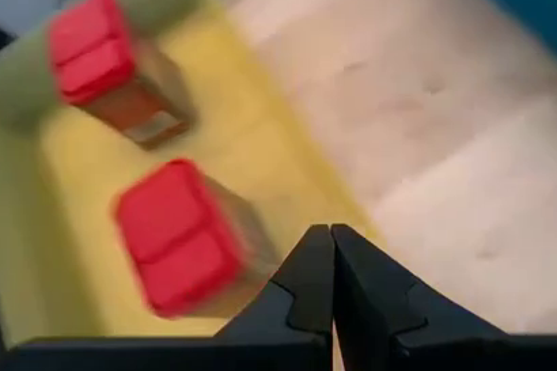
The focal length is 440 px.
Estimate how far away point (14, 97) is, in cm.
31.1
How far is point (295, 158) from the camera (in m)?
0.280
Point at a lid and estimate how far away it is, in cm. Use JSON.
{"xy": [177, 234], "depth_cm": 19.1}
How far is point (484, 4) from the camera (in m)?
0.277
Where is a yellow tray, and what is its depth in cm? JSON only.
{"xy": [50, 165], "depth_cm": 32.5}
